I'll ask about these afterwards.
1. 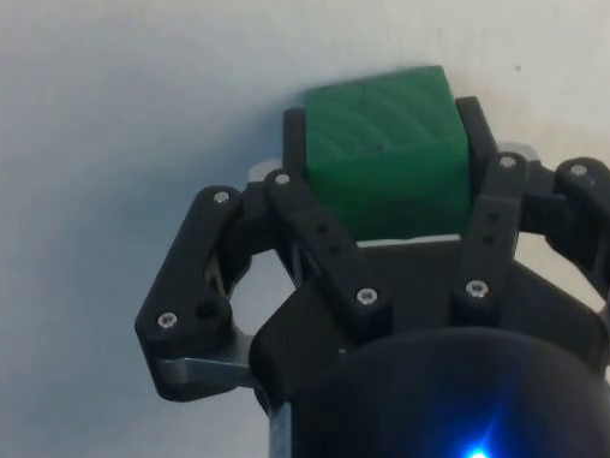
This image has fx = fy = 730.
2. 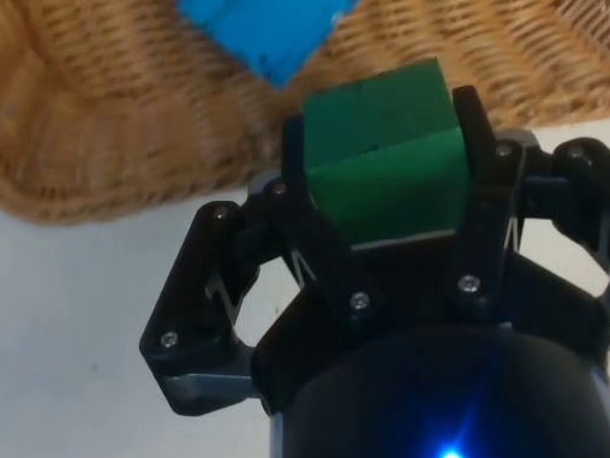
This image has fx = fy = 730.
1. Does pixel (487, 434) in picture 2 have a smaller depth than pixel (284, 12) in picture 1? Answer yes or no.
yes
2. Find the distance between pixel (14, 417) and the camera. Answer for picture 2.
44.9 cm
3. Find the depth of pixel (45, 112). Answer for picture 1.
27.4 cm
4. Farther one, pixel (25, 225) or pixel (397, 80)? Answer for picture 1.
pixel (25, 225)
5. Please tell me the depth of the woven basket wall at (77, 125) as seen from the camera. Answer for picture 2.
32.2 cm
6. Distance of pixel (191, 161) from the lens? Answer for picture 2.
30.4 cm
